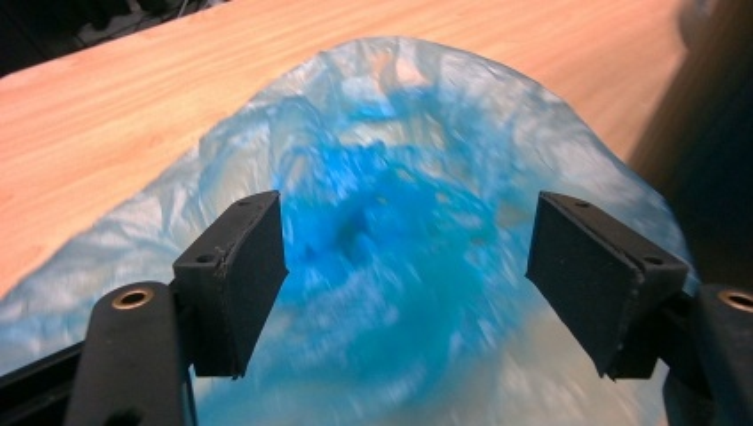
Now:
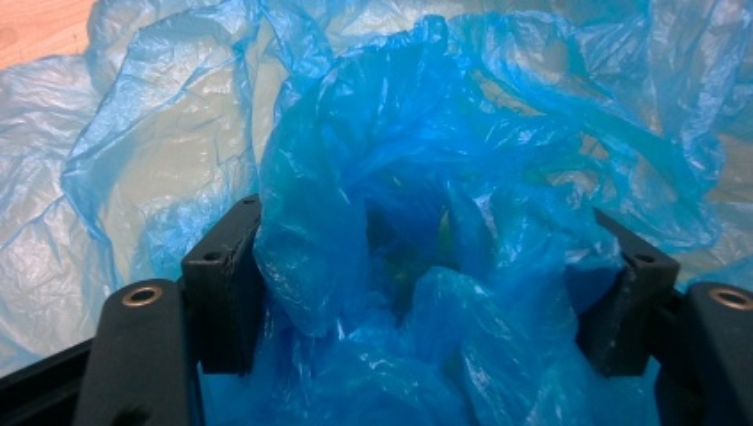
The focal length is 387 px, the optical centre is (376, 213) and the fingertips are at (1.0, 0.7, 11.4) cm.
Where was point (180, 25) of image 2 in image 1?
[247, 115]
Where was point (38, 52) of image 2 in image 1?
[175, 148]
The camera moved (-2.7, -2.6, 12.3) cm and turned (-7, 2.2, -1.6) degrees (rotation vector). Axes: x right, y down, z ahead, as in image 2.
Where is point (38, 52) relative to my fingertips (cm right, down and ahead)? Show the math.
Match in image 1: (175, 148)
Lens distortion: small
Without the rotation = (175, 148) rotated by (7, -2.2, 1.6) degrees = (152, 90)
Shift in x = 152 − 38 = 114 px
Pixels from centre = 152 − 376 = -224 px
Depth = (focal length × move right − pixels from centre × move ahead) ÷ shift = (387 × (-2.7) − (-224) × 12.3) ÷ 114 = (-1044.9 − (-2755.2)) ÷ 114 = 1710.3 ÷ 114 = 15.0 cm
Right of the camera ≈ -13.2 cm
Down from the camera ≈ -6.4 cm
From the fingertips = (right, down, depth) − fingertips = (-13.2, -6.4, 15.0) − (1.0, 0.7, 11.4) = (-14.2, -7.1, 3.6) cm
Between the fingers? no
